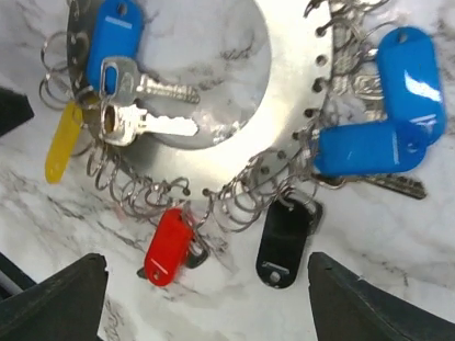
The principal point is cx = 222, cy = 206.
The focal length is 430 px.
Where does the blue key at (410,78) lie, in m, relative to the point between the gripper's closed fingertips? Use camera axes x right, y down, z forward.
[0.081, -0.070, 0.021]
